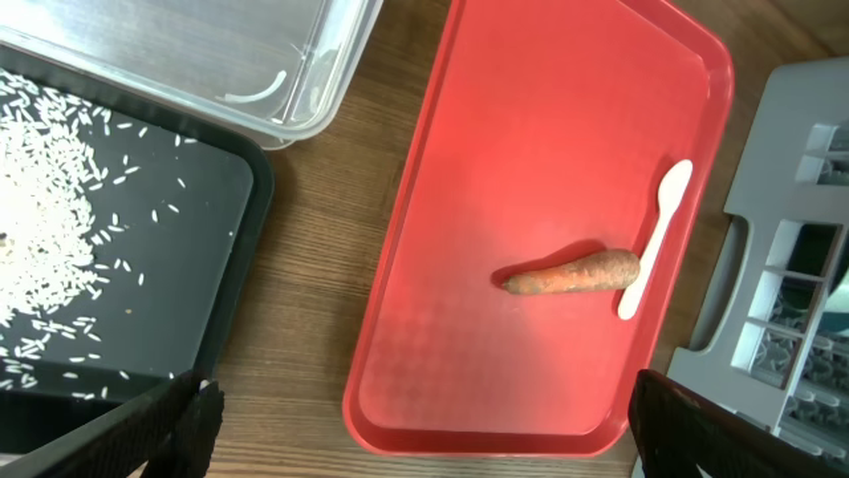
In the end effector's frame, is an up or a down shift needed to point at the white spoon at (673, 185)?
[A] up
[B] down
B
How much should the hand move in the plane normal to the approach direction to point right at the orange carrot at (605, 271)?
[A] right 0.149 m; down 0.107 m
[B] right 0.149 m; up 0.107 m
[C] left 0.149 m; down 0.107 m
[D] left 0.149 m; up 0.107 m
A
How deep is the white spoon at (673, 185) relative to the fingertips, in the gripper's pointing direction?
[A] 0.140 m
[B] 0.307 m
B
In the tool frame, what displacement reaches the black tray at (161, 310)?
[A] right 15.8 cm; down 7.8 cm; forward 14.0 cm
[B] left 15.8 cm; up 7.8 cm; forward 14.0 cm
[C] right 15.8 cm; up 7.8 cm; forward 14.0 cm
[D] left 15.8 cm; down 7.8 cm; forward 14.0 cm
D
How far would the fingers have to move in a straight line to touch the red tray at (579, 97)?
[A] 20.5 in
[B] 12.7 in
B
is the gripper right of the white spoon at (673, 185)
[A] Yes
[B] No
B
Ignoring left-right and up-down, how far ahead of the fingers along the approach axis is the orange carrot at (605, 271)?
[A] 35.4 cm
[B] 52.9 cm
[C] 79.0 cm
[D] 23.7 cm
D
